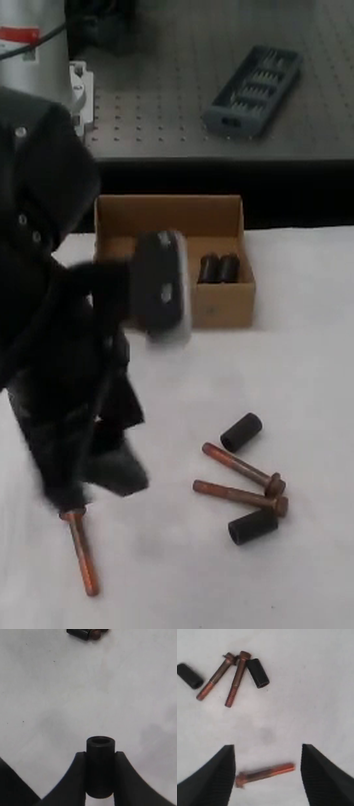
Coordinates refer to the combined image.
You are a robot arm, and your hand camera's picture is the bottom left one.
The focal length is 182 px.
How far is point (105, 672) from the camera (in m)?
0.29
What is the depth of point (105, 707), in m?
0.28
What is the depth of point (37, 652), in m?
0.29
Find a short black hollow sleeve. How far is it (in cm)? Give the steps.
Pixel: (100, 771)
Opposite edges: (100, 736), (100, 798)
Size in pixels = 798 - 736 = 62 px
Real size: about 3.6 cm
Depth = focal length * real size / size in pixels = 182 * 3.6 / 62 = 10.6 cm
